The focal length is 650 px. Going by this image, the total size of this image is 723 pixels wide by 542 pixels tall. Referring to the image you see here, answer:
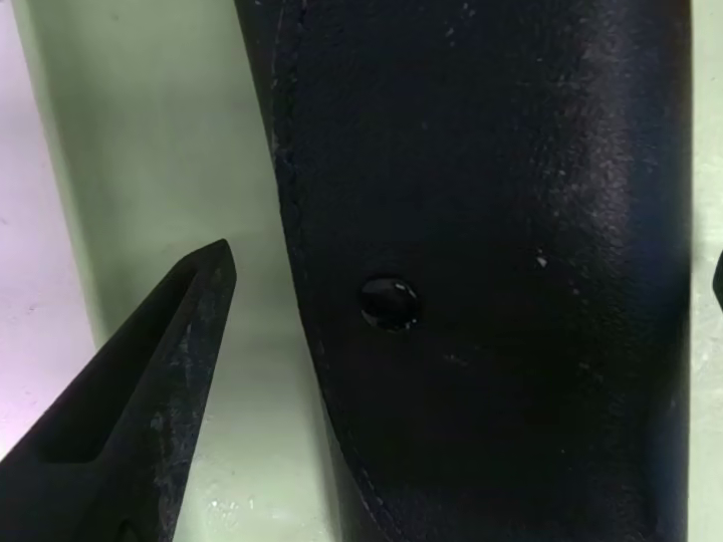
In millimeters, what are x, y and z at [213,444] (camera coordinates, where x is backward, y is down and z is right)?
(-151, 40, -33)

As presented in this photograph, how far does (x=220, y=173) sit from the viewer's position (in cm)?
13.3

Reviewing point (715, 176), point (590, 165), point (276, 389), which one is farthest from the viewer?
point (276, 389)

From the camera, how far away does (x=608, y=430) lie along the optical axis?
10.1 cm

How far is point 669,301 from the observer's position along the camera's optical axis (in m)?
0.10

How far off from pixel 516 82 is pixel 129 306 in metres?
0.10

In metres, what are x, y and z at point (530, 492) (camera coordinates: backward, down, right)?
(-0.108, 0.038, 0.029)

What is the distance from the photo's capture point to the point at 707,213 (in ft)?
0.42

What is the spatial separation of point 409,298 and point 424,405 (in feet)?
0.06

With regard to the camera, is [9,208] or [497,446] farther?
[9,208]

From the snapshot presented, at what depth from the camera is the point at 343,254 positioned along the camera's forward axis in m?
0.10

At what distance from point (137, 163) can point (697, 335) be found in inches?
4.85

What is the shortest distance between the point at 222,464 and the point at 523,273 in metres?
0.09

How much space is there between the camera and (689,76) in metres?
0.09

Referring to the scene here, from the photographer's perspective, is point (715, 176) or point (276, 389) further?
point (276, 389)

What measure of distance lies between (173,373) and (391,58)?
5.4cm

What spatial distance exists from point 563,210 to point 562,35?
2.4 cm

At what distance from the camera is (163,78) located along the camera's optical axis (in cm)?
12.9

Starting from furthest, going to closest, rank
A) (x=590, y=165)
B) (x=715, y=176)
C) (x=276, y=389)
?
(x=276, y=389), (x=715, y=176), (x=590, y=165)

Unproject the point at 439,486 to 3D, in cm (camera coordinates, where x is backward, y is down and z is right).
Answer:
(-11.3, 3.8, 1.4)

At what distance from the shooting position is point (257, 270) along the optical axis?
138 millimetres

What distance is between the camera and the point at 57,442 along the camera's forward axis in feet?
0.26
